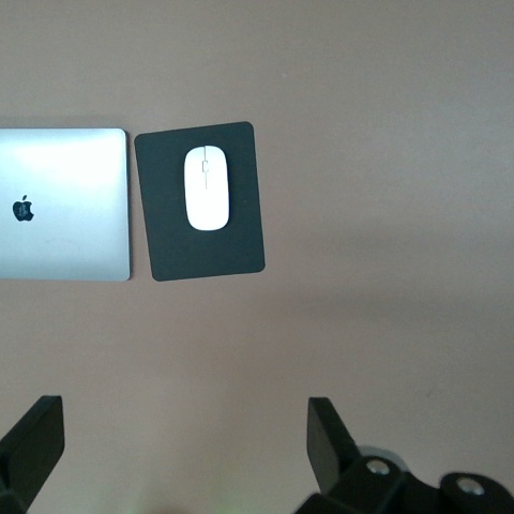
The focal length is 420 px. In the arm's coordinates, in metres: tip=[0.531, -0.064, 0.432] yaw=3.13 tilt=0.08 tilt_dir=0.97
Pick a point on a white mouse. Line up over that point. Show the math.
White mouse: pixel (206, 187)
Going straight down, the gripper lands at: (217, 257)
Gap right in the picture: about -0.014 m
Gap up in the picture: about 0.098 m
Picture right, in the arm's axes = (cos(yaw), sin(yaw)) = (cos(3.13), sin(3.13)) = (-1.000, 0.012)
Picture up, in the arm's axes = (-sin(yaw), cos(yaw)) = (-0.012, -1.000)
Move = gap right * picture right + gap up * picture up = -0.014 * (-1.000, 0.012) + 0.098 * (-0.012, -1.000) = (0.013, -0.098) m
Target = tip + move = (0.531, -0.064) + (0.013, -0.098) = (0.544, -0.162) m
Distance to move = sqrt(0.013^2 + (-0.098)^2) = 0.099 m
Lined up already (within 0.02 m)? 0.099 >= 0.02, so no
